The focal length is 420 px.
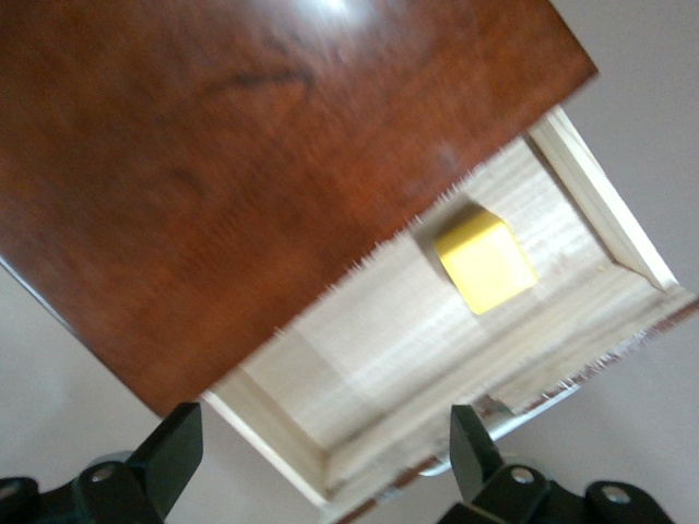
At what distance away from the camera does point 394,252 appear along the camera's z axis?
33.7 cm

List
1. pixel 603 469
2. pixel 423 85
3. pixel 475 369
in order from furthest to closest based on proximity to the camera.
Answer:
1. pixel 603 469
2. pixel 475 369
3. pixel 423 85

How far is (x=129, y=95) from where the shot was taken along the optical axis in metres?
0.239

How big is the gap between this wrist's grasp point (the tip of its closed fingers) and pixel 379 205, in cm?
12.7

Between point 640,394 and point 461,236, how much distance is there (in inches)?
13.79

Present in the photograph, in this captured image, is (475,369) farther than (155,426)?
No

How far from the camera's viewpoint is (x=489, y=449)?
11.8cm

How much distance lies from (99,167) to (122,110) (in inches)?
1.46

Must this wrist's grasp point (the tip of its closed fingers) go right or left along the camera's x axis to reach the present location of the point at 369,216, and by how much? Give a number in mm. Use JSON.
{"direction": "right", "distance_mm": 20}

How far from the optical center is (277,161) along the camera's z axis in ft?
0.790

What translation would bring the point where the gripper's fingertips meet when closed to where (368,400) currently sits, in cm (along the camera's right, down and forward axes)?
(2.4, 5.6, 21.2)

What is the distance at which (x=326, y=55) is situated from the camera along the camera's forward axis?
0.225 m

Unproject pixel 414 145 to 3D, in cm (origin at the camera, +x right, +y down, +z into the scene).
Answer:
(3.4, -6.6, 23.2)

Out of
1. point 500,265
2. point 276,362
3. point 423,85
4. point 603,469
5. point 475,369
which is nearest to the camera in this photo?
point 423,85

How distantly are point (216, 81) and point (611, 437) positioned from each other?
0.546m

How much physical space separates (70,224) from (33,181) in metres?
0.033

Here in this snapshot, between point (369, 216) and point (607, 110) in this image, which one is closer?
point (369, 216)

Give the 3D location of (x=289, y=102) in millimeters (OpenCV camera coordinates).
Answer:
(-35, -91, 232)

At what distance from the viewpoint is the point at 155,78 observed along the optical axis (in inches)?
9.28

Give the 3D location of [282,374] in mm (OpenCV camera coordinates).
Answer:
(-62, 96, 374)

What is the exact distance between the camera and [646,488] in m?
0.498

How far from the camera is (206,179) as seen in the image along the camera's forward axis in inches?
9.73

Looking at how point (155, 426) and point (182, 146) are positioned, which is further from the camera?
point (155, 426)

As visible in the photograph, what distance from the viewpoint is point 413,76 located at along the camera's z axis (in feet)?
0.733

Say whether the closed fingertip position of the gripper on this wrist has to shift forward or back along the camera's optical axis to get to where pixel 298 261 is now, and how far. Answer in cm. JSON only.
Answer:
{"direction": "forward", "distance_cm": 9.0}

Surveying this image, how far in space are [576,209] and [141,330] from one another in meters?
0.323

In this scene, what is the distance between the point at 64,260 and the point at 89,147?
0.245ft
